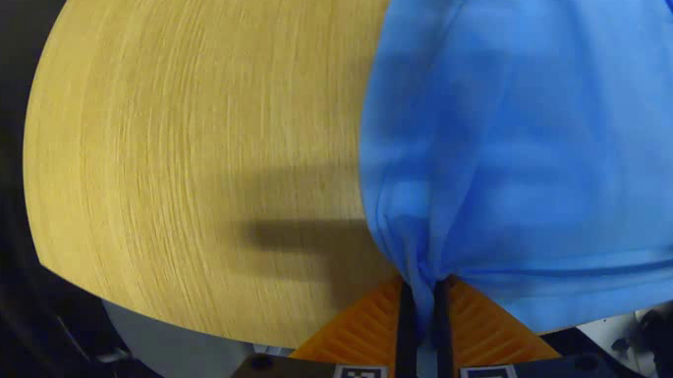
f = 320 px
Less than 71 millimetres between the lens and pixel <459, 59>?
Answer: nope
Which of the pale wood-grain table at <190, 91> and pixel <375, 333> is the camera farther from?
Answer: the pale wood-grain table at <190, 91>
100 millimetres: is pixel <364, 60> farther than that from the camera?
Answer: yep
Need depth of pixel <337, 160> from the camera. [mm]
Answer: 156 millimetres
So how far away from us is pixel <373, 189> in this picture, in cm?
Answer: 14.9 centimetres
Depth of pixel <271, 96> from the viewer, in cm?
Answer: 16.2 centimetres
